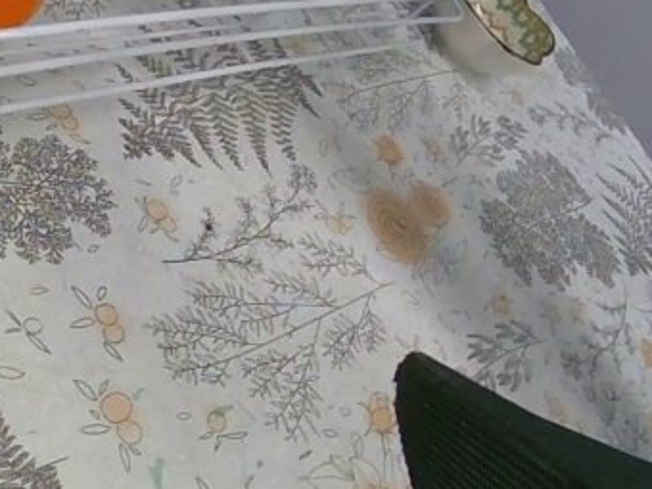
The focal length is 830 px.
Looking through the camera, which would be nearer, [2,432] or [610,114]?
[2,432]

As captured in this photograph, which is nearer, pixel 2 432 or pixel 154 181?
pixel 2 432

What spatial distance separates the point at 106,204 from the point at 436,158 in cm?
24.8

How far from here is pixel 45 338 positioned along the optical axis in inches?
11.00

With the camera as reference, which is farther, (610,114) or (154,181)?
(610,114)

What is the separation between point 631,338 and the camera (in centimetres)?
56.2

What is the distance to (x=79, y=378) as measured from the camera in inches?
11.08

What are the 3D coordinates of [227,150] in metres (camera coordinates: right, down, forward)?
(-0.049, -0.045, 0.397)

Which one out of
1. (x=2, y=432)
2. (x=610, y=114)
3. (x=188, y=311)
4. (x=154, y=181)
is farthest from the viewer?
(x=610, y=114)

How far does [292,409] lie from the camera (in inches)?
13.45

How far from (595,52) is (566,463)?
777 mm

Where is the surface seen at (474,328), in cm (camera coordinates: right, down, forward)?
(7.5, 4.5, 45.5)

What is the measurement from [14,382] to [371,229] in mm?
223

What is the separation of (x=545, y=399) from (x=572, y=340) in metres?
0.063

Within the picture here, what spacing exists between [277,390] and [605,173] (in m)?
0.412

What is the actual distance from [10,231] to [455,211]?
28.3 centimetres

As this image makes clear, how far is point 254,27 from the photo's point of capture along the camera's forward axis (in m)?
0.467

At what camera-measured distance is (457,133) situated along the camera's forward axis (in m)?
0.553

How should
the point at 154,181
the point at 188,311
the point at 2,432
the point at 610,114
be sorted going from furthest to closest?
the point at 610,114, the point at 154,181, the point at 188,311, the point at 2,432

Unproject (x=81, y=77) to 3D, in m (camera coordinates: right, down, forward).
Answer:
(-0.109, -0.075, 0.356)

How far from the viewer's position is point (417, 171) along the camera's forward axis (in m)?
0.498

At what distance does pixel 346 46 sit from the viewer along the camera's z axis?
51.8 cm

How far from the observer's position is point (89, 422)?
275 millimetres
